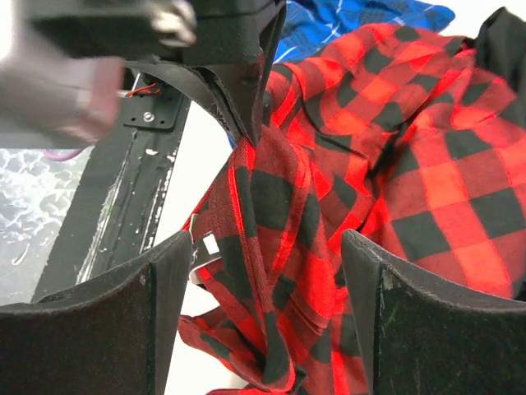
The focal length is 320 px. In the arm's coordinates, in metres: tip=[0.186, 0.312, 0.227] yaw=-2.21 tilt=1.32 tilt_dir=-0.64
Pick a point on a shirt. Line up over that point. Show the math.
Shirt: at (411, 164)
Where the gripper would land: (268, 278)
Gap right in the picture: about 0.132 m
Gap up in the picture: about 0.108 m
Picture right, in the arm's axes = (cos(yaw), sin(yaw)) = (cos(-2.21), sin(-2.21)) = (-0.597, -0.803)
Picture up, in the arm's axes = (-sin(yaw), cos(yaw)) = (0.803, -0.597)
Move = gap right * picture right + gap up * picture up = 0.132 * (-0.597, -0.803) + 0.108 * (0.803, -0.597) = (0.008, -0.170) m
Target = tip + move = (0.186, 0.312) + (0.008, -0.170) = (0.194, 0.142) m
Distance to move = sqrt(0.008^2 + (-0.170)^2) = 0.170 m
Lined up before moving (within 0.02 m)? 0.170 >= 0.02, so no
